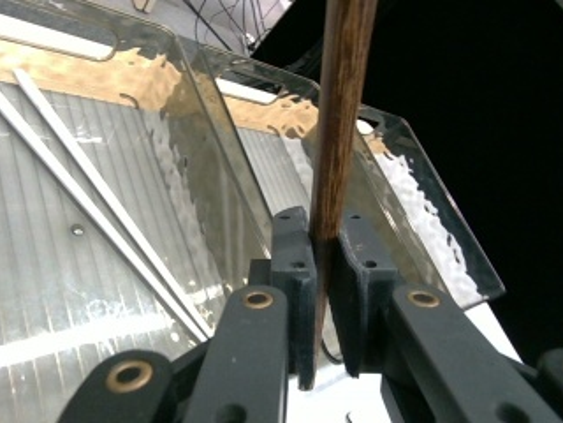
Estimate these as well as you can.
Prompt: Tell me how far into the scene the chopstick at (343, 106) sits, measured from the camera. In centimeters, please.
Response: approximately 7.4 cm

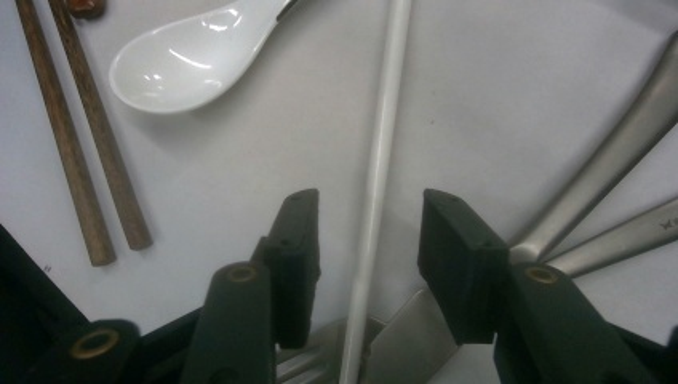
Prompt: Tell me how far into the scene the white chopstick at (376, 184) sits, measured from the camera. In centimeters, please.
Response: approximately 13.3 cm

